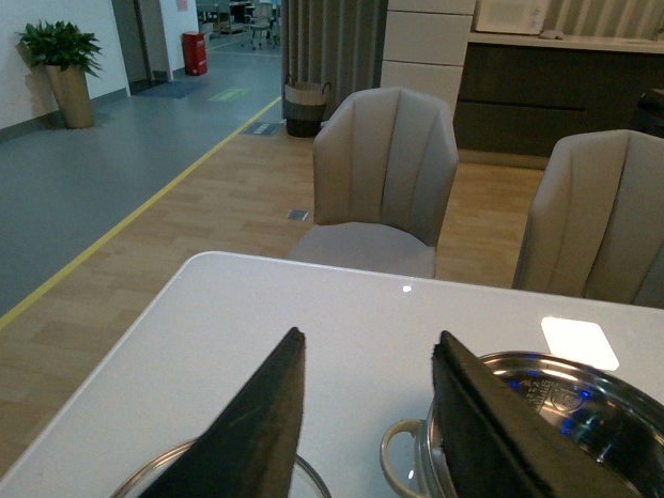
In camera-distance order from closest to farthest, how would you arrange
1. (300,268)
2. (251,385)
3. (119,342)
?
(251,385), (119,342), (300,268)

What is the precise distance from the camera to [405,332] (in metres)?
0.665

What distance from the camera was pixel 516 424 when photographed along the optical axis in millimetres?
69

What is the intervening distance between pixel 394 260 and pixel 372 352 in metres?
0.783

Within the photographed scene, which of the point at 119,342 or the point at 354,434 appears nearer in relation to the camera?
the point at 354,434

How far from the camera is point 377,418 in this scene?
52.3cm

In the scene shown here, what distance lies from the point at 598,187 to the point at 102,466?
117.4 centimetres

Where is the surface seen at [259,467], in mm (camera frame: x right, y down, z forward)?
(-10, 31, 60)

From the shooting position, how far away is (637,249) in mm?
1114

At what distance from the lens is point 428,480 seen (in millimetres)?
324

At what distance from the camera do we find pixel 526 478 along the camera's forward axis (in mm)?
62

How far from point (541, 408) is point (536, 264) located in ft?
2.531

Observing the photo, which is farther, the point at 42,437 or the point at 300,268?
the point at 300,268

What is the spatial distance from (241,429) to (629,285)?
1384 millimetres

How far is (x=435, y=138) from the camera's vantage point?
1.276 meters

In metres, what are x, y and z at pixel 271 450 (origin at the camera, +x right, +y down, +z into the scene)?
(-0.009, 0.031, 0.065)

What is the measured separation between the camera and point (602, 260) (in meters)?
1.172

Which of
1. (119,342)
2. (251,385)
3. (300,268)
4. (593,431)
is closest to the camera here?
(251,385)

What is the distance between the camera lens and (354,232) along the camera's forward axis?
1539 mm

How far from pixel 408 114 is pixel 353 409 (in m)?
1.011

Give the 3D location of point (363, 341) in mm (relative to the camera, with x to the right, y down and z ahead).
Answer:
(47, 140, 645)

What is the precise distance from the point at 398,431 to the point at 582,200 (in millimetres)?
959

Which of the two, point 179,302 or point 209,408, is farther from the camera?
point 179,302
